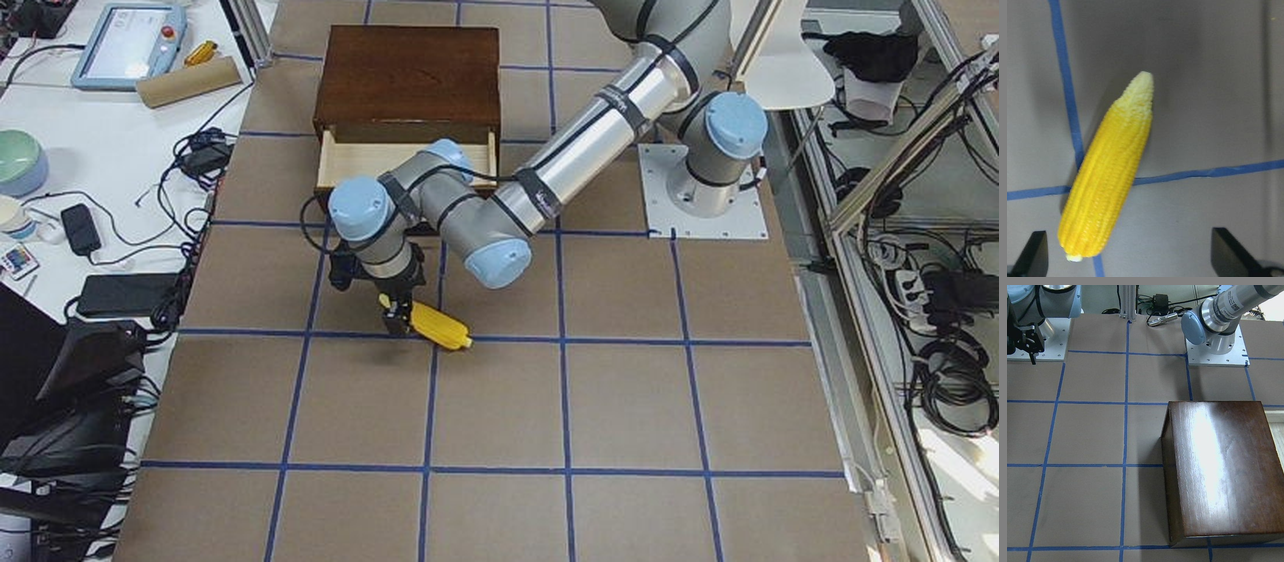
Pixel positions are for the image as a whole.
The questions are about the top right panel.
true width of the corn located at column 1108, row 173 (inches): 2.0
est. length of the corn located at column 1108, row 173 (inches): 7.6
the corn located at column 1108, row 173 depth estimate (inches): 9.4
